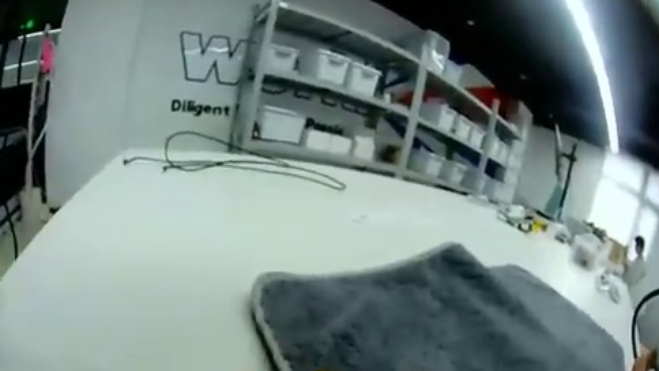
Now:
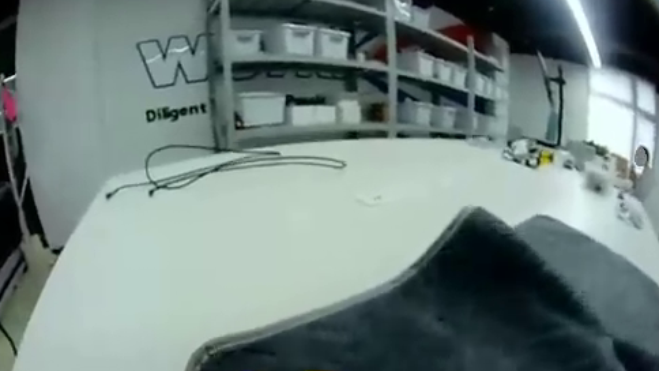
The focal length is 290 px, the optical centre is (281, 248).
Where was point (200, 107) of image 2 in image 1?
[224, 109]
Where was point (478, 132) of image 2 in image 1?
[481, 193]
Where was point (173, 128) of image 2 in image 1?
[194, 123]
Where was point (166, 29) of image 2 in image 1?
[211, 26]
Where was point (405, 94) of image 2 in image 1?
[420, 143]
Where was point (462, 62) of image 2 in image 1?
[483, 123]
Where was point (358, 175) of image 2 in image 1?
[356, 198]
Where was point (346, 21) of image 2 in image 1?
[381, 60]
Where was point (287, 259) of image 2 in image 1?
[277, 241]
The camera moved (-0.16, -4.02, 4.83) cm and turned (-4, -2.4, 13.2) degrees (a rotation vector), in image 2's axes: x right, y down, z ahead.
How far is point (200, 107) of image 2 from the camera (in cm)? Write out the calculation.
In image 1: (224, 109)
Lens distortion: too large to triangulate
Depth by eye ≈ 228.0 cm
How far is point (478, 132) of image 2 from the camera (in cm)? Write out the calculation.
In image 1: (481, 193)
Lens distortion: too large to triangulate
Depth by eye ≈ 326.1 cm
